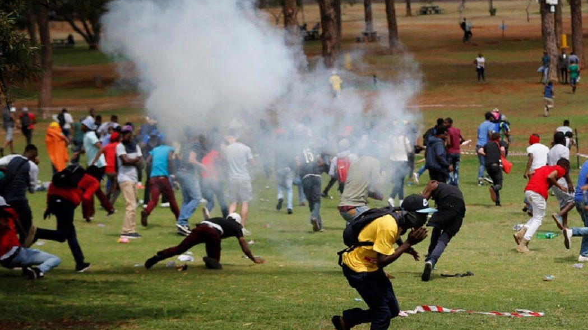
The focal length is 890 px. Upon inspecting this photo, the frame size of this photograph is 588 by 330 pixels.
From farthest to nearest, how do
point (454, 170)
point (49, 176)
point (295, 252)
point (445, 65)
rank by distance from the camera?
1. point (445, 65)
2. point (49, 176)
3. point (454, 170)
4. point (295, 252)

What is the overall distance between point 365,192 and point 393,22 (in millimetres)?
44216

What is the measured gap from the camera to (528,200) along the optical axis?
605 inches

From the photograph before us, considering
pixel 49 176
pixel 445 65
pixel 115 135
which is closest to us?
pixel 115 135

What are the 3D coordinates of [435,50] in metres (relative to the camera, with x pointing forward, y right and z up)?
(63.21, 10.14, 8.17)

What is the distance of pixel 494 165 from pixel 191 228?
7300 mm

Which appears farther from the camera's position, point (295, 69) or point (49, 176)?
point (49, 176)

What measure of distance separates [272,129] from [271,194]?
4331mm

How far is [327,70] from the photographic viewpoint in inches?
1224

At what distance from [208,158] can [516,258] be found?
7.17 metres

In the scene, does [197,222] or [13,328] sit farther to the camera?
[197,222]

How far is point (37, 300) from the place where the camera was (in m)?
12.5

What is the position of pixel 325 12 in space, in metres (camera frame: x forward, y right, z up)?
(36.31, 1.31, 6.27)

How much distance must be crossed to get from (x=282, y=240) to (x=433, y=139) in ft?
15.4

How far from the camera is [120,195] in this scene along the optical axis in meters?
26.1

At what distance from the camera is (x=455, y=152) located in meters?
23.8

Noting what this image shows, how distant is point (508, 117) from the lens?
36369 millimetres

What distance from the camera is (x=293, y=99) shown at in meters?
22.2

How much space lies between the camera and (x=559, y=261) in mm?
14401

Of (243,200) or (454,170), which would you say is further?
(454,170)

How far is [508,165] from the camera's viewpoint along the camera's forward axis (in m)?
22.3

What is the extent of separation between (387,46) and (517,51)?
896cm

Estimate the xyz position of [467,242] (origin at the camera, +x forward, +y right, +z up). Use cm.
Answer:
(1697, 332, -148)
